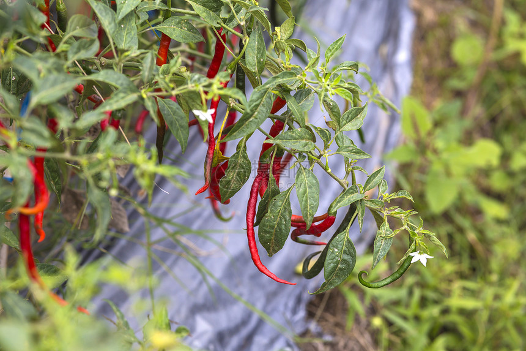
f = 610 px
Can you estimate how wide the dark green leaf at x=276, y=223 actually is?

Around 2.3 cm

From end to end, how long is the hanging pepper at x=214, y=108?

Around 13.5 cm

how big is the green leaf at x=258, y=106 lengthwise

Around 6.6 cm

